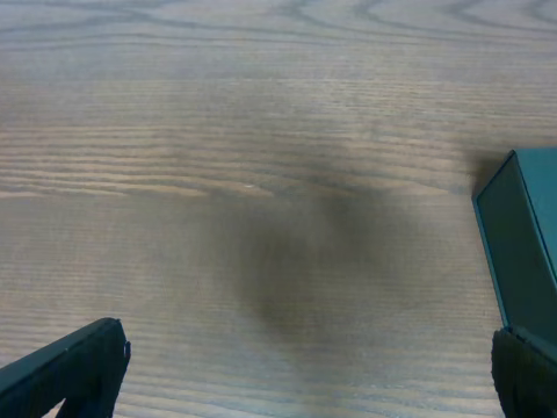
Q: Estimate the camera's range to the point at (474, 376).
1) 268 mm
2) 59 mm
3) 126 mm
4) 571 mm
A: 1
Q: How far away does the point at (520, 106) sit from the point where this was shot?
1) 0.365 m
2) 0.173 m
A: 1
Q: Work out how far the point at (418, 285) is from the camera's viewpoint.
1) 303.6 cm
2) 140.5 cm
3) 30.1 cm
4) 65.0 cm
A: 3
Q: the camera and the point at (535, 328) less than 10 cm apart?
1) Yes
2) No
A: 2
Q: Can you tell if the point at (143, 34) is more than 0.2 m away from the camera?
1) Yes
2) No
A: 1
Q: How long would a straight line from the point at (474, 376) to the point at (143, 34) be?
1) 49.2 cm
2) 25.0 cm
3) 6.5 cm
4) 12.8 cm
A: 1
